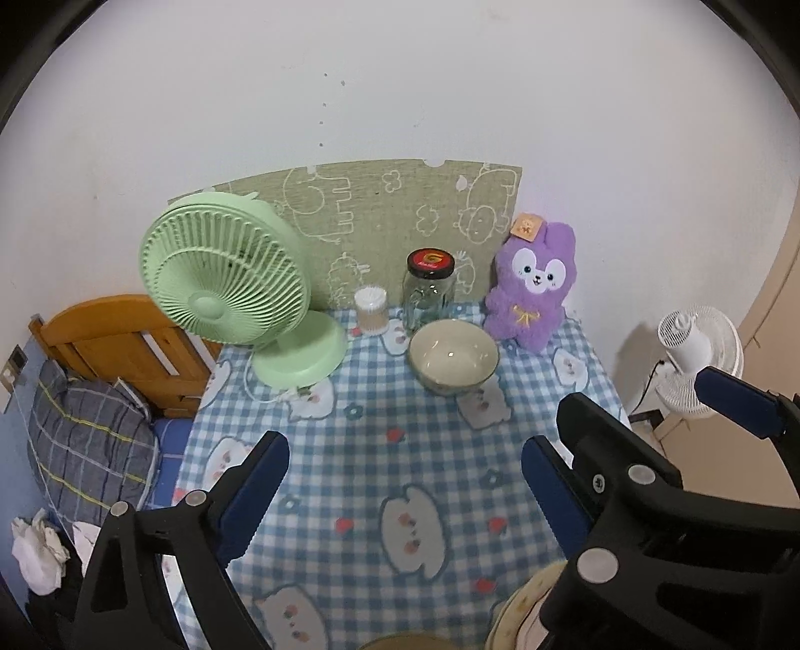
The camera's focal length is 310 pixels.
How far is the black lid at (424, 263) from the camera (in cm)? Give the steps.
Physical size ≈ 7.0 cm
Edge pixels: (407, 263), (454, 263)
Apparent size = 454 - 407 = 47 px
Depth = focal length * physical size / apparent size = 310 * 7.0 / 47 = 46.2 cm
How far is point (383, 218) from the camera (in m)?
0.454
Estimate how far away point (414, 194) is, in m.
0.427
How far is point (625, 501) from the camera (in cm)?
4.7
